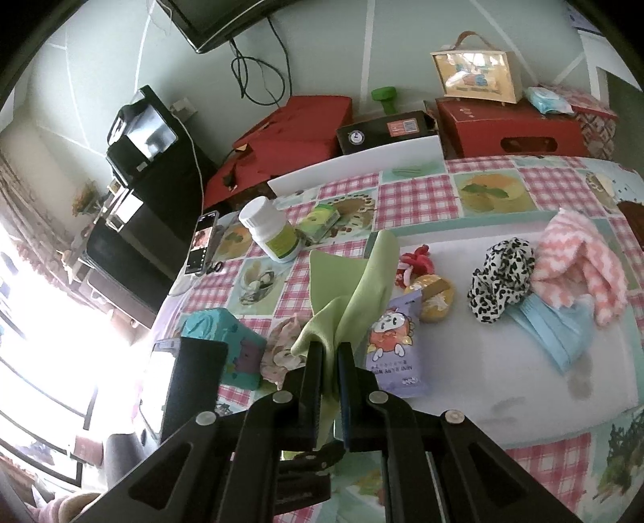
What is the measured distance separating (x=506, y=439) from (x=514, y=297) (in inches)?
4.60

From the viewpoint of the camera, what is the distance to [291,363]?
0.798 ft

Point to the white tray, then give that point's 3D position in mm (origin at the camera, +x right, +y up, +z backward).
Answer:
[523,386], at (164, -85, -143)

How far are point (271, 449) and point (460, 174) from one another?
0.41 m

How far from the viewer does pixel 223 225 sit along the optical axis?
0.59 m

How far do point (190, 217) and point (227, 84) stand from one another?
483 millimetres

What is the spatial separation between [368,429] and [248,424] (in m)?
0.04

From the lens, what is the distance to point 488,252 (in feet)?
0.66

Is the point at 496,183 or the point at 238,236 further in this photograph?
the point at 238,236

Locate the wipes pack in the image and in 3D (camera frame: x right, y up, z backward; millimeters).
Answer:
(393,346), at (56, -52, -198)

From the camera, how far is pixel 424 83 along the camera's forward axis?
0.48 meters

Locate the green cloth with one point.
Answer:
(354,290)

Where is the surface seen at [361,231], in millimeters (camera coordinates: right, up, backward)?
(50, 76, -346)

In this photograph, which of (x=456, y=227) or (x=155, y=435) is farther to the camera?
(x=456, y=227)

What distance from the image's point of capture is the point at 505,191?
0.870ft

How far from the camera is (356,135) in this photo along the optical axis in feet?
1.37

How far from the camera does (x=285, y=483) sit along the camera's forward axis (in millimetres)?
101

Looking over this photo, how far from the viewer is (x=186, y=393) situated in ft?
0.30

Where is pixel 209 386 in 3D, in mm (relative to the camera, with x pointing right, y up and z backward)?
(-55, -48, -100)

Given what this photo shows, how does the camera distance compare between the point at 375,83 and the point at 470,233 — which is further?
the point at 375,83
